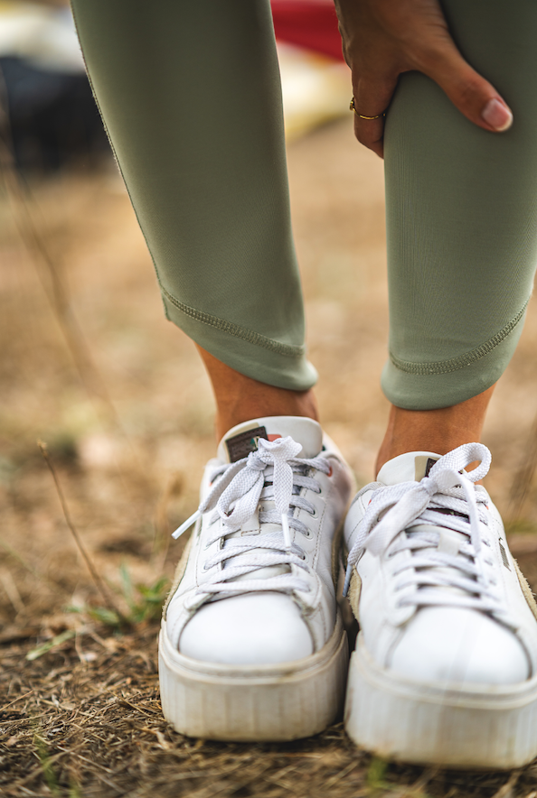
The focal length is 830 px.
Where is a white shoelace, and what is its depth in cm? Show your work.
Pixel: (427, 533)
Edges: (432, 467), (439, 604)
Apparent size = √((439 - 432)² + (604 - 467)²) = 137 px
True size ≈ 8.6 cm
Depth = focal length · true size / apparent size = 830 · 8.6 / 137 = 52.1 cm
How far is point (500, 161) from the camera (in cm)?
49.3
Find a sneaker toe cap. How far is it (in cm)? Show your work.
Pixel: (459, 649)
Edges: (398, 642), (526, 656)
Apparent size = √((526 - 398)² + (656 - 642)²) = 129 px
True size ≈ 7.0 cm
Depth = focal length · true size / apparent size = 830 · 7.0 / 129 = 45.0 cm
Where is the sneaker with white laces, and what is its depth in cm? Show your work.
Pixel: (259, 589)
Edges: (238, 738), (287, 416)
Apparent size = √((287 - 238)² + (738 - 416)²) = 326 px
True size ≈ 19.8 cm
Depth = focal length · true size / apparent size = 830 · 19.8 / 326 = 50.4 cm
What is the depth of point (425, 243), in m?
0.52
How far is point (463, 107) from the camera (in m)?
0.48
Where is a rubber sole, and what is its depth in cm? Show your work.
Pixel: (254, 693)
Edges: (162, 699), (344, 690)
Apparent size = √((344 - 162)² + (699 - 690)²) = 182 px
True size ≈ 10.5 cm
Depth = focal length · true size / apparent size = 830 · 10.5 / 182 = 47.9 cm
